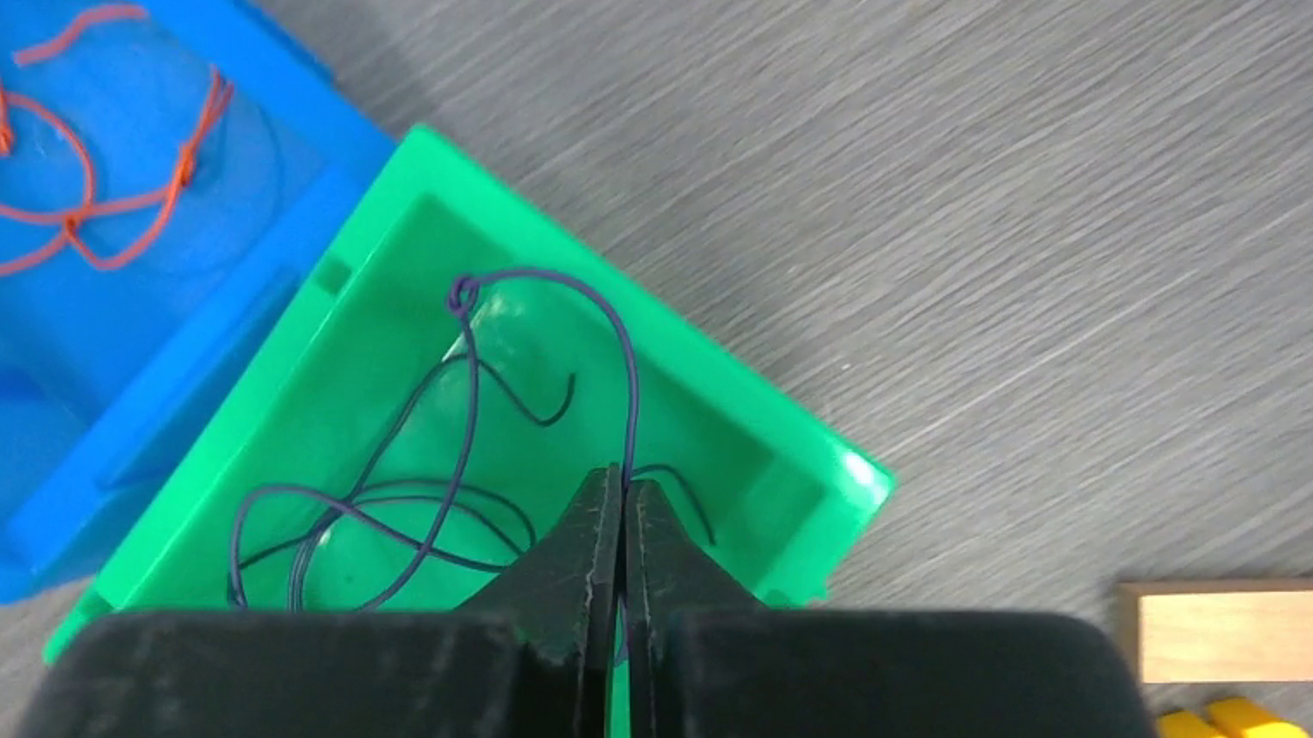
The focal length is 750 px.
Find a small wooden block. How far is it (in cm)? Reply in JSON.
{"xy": [1214, 630], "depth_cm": 20.5}
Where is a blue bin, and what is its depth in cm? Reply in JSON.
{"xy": [73, 363], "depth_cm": 23.5}
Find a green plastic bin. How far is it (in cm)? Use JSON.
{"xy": [326, 412], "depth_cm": 17.7}
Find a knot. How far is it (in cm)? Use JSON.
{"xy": [463, 288], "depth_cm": 19.7}
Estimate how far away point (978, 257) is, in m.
0.218
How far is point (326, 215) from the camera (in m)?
0.173
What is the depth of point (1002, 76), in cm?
21.5
